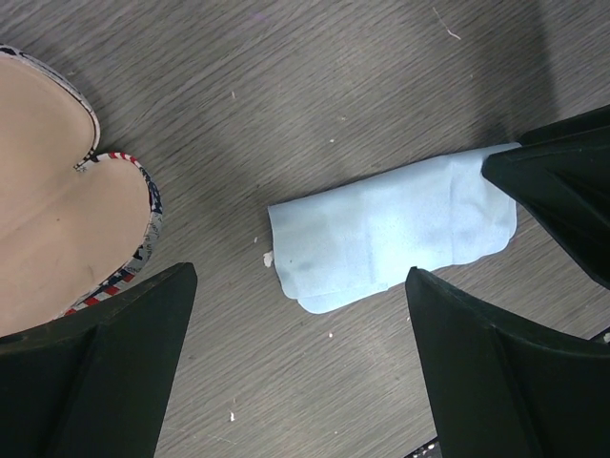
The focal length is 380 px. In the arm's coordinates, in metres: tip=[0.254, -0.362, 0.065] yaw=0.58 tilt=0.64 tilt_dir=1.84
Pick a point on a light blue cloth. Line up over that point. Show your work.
Light blue cloth: pixel (348, 242)
Where the gripper would land: (281, 239)
Offset right in the image ≈ 0.037 m
Offset up in the image ≈ -0.004 m
Image right, in the arm's axes = (cos(yaw), sin(yaw)) = (cos(0.58), sin(0.58)) = (0.836, 0.548)
Image up, in the arm's axes = (-sin(yaw), cos(yaw)) = (-0.548, 0.836)
Move = offset right × image right + offset up × image up = 0.037 × (0.836, 0.548) + (-0.004) × (-0.548, 0.836) = (0.033, 0.017) m
New position = tip + move = (0.254, -0.362) + (0.033, 0.017) = (0.287, -0.345) m
Distance to move = √(0.033² + 0.017²) = 0.037 m
Lined up before the move (within 0.02 m)? 0.037 ≥ 0.02, so no
